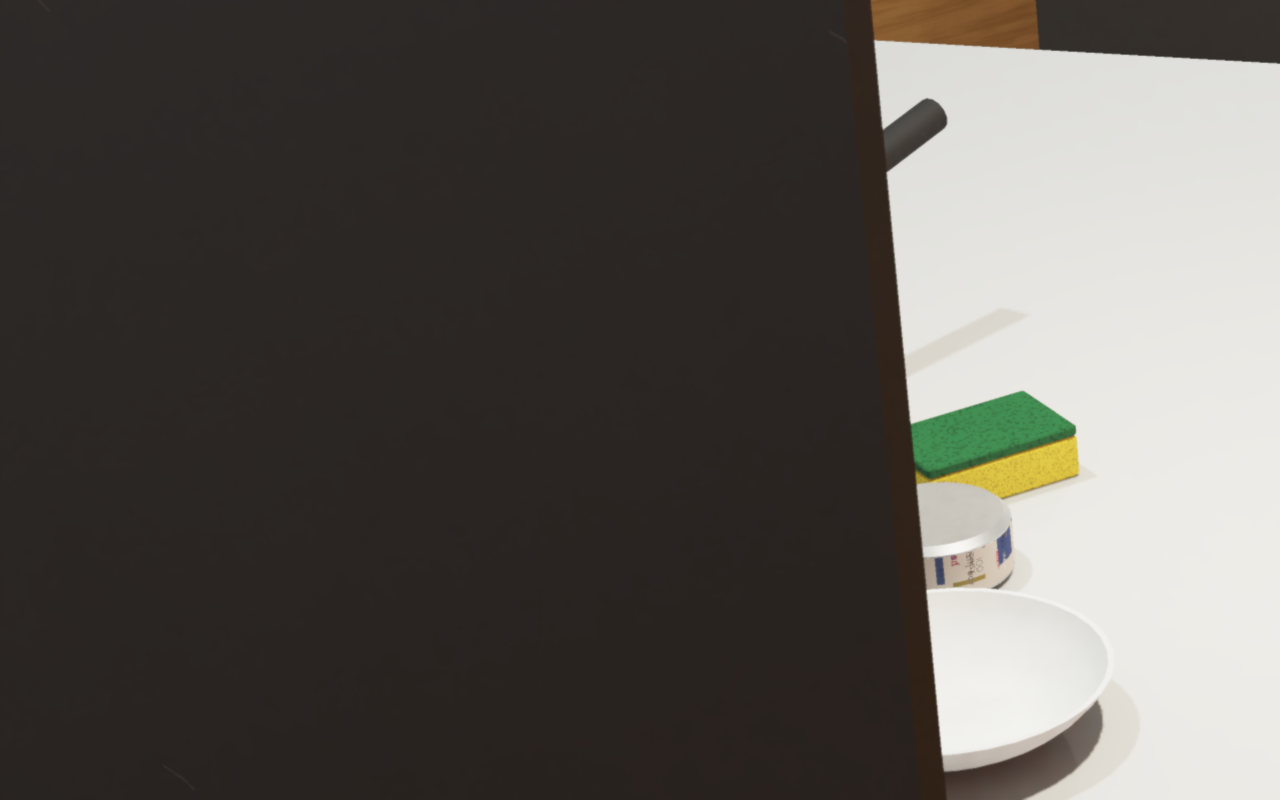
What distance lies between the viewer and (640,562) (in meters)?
1.34

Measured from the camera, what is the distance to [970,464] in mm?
2145

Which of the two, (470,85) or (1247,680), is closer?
(470,85)

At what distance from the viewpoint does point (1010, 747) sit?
185.5 centimetres

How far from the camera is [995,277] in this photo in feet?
8.04

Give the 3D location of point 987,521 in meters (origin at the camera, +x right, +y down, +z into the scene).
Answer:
(0.184, 0.064, 2.062)

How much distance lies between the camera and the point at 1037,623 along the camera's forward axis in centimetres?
197.7

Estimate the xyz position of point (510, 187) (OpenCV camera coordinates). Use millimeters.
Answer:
(-43, -71, 1302)

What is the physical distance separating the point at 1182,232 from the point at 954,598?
558mm

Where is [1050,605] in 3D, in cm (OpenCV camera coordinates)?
(20.8, 10.4, 197.4)

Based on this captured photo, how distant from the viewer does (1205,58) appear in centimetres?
382.8

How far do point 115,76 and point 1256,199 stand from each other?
4.253ft

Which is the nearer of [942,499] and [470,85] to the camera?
[470,85]

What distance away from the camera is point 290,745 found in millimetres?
1457

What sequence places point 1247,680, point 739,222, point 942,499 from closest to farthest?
point 739,222 → point 1247,680 → point 942,499

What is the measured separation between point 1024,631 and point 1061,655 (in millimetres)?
30

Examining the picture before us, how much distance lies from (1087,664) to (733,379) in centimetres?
68.5

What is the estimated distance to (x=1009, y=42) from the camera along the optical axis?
543.4cm

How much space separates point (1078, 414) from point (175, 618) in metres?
0.91

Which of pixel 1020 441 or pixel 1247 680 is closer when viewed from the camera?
pixel 1247 680

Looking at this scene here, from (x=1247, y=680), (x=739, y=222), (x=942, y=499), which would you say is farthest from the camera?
(x=942, y=499)

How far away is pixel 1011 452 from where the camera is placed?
215.4cm

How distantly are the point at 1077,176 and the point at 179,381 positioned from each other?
4.194ft
